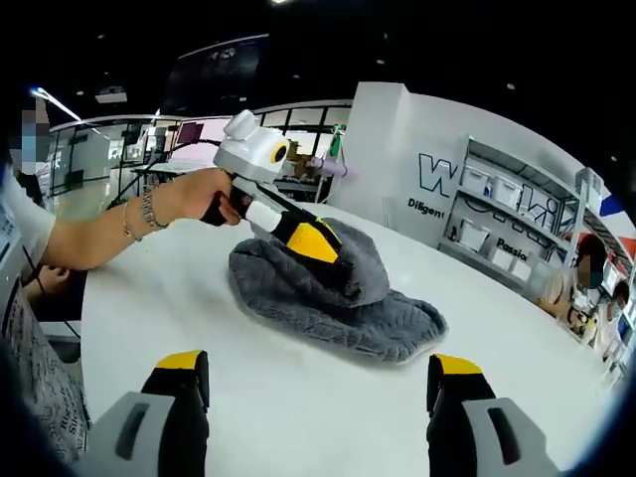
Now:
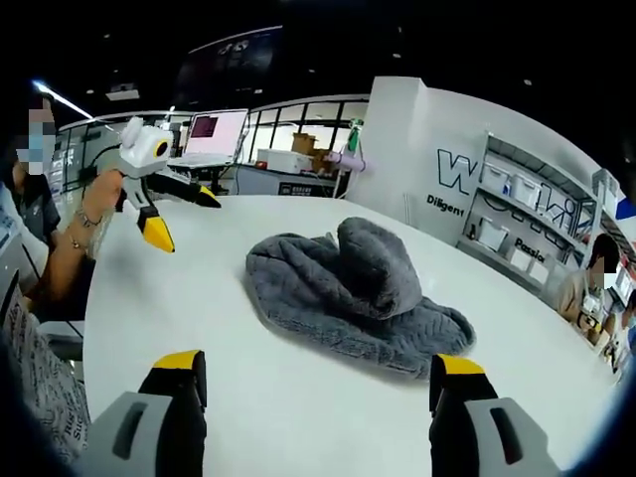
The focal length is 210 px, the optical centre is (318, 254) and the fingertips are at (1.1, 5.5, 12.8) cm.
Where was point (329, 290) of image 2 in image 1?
[303, 283]
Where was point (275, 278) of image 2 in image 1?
[255, 274]
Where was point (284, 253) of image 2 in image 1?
[264, 251]
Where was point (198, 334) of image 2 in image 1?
[187, 329]
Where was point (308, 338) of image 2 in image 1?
[283, 324]
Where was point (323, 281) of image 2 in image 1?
[297, 275]
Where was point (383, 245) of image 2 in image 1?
[352, 243]
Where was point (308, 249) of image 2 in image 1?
[284, 247]
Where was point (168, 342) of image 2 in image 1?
[160, 339]
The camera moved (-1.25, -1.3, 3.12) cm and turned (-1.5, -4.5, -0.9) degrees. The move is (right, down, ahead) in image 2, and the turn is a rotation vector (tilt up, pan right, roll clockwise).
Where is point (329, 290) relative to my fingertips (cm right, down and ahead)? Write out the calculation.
Match in image 1: (303, 283)
Lens distortion: small
With the camera's turn undone = (303, 283) rotated by (1.5, 4.5, 0.9) degrees = (319, 277)
Shift in y = 277 - 290 = -13 px
Pixels from centre = 277 - 254 = 23 px
Depth = (focal length * move down - pixels from centre * move ahead) / shift = (210 * (-1.3) - 23 * 3.12) / (-13) = (-273 - 71.76) / (-13) = -344.76 / (-13) = 26.5 cm
Right of the camera = (x - centre x) * depth / focal length = (329 - 318) * 26.5 / 210 = 1.4 cm
Down from the camera = (y - centre y) * depth / focal length = (290 - 254) * 26.5 / 210 = 4.5 cm
Offset = (right, down, depth) - fingertips = (1.4, 4.5, 26.5) - (1.1, 5.5, 12.8) = (0.3, -1.0, 13.7) cm
Between the fingers? no
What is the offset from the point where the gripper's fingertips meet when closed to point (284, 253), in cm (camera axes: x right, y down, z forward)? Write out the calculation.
Match in image 1: (264, 251)
Lens distortion: small
With the camera's turn undone = (264, 251) rotated by (1.5, 4.5, 0.9) degrees = (281, 245)
Shift in y = 245 - 253 = -8 px, too small to triangulate
Depth ≈ 28.6 cm
Right of the camera = (x - centre x) * depth / focal length = (284 - 318) * 28.6 / 210 = -4.6 cm
Down from the camera = (y - centre y) * depth / focal length = (253 - 254) * 28.6 / 210 = -0.1 cm
Offset = (right, down, depth) - fingertips = (-4.6, -0.1, 28.6) - (1.1, 5.5, 12.8) = (-5.7, -5.6, 15.8) cm
Between the fingers? no
